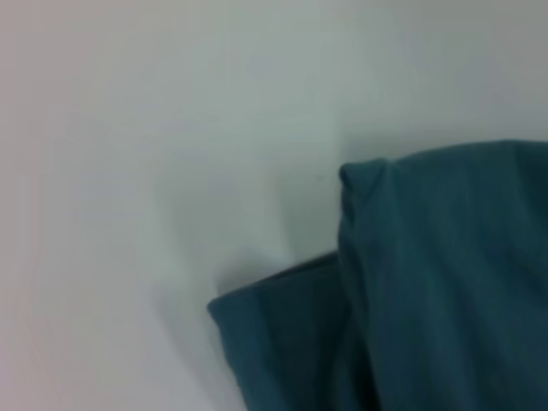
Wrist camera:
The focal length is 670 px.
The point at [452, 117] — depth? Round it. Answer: Maybe 0.24 meters.
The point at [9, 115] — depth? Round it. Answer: Maybe 0.22 meters.
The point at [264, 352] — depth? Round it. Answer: Maybe 0.20 meters.
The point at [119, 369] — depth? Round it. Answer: Maybe 0.19 meters.
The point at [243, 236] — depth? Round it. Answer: Maybe 0.21 meters.
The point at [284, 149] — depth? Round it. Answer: Maybe 0.22 meters.
